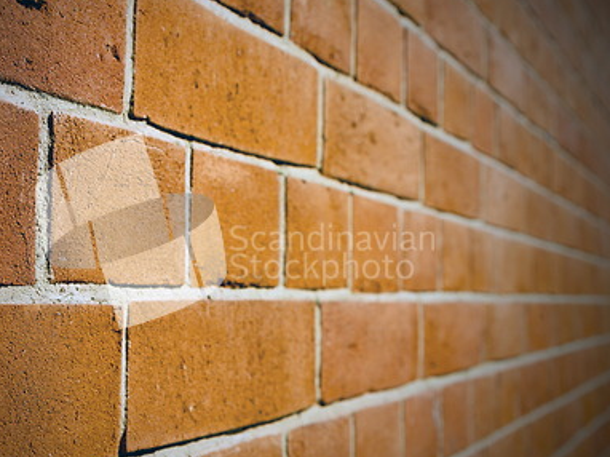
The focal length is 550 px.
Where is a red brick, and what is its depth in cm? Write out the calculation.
Location: (219, 80)
Endpoints: (136, 24), (315, 144)
Apparent size = √((315 − 136)² + (144 − 24)²) = 216 px
Real size ≈ 13.5 cm
Depth = focal length × real size ÷ apparent size = 550 × 13.5 ÷ 216 = 34.4 cm
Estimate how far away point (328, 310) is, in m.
0.425
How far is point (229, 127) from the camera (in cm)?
35.5
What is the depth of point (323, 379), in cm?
42.2
